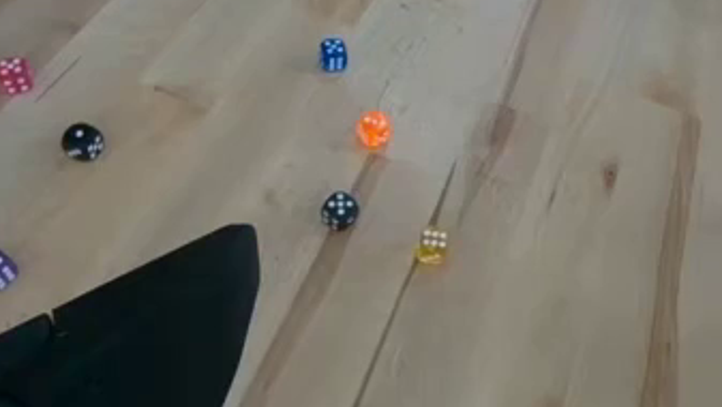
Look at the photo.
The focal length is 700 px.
Counting everything to the gripper's right as seen by the camera, is the orange die at column 373, row 125 one of the things counted?
Answer: no
Placing cropped thumbnails of the orange die at column 373, row 125 and the tiny dice at column 13, row 69 side by side in their original left-to-right order, which would be at the left end, the orange die at column 373, row 125 or the tiny dice at column 13, row 69?
Answer: the tiny dice
Sweeping the gripper from the image's right edge toward its left edge, which object does it meet first, the blue die at column 331, row 48 or the tiny dice at column 13, row 69?
Answer: the blue die
